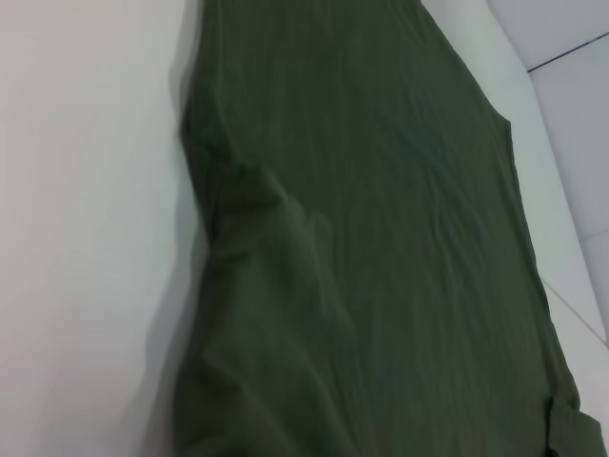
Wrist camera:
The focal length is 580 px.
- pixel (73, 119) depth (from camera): 0.204 metres
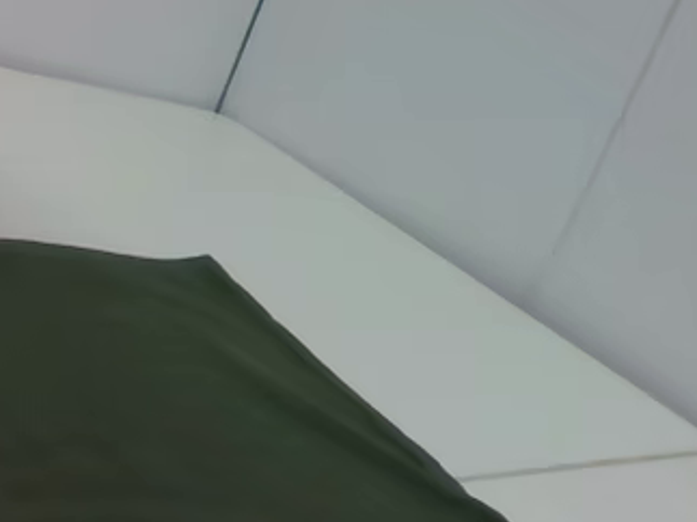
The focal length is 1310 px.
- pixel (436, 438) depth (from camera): 0.707 metres
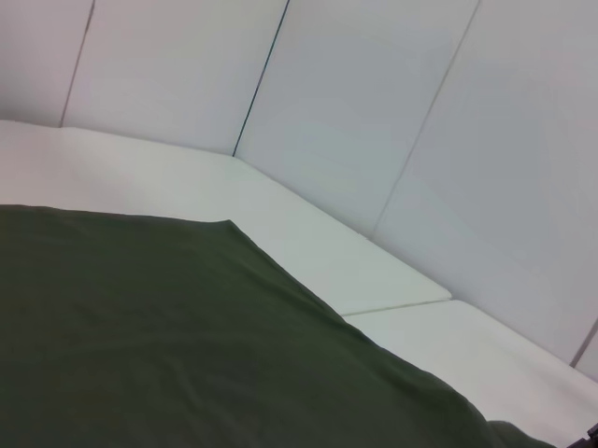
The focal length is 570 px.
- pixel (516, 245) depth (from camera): 0.869 metres
